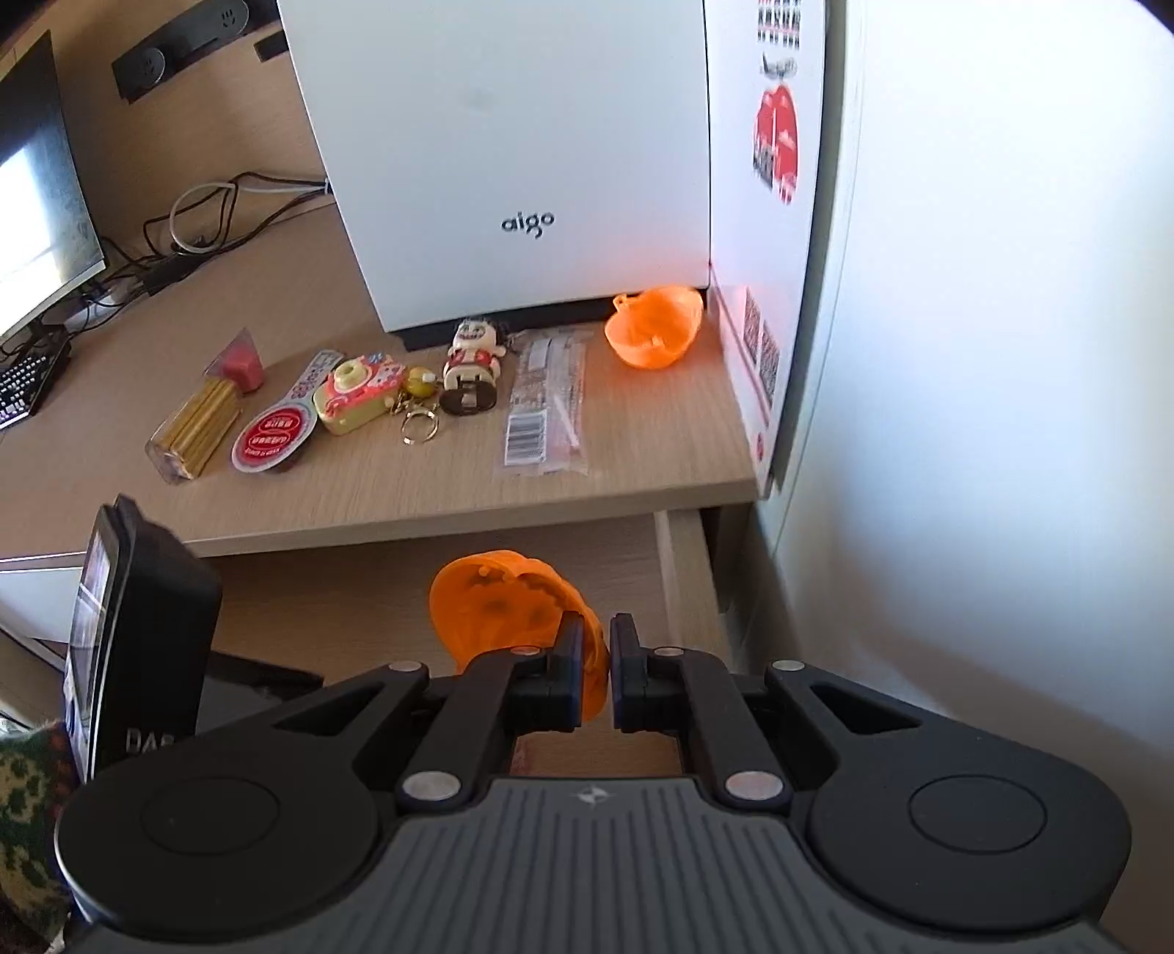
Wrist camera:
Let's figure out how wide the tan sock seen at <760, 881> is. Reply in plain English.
This photo doesn't show any tan sock.
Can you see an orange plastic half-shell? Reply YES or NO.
YES
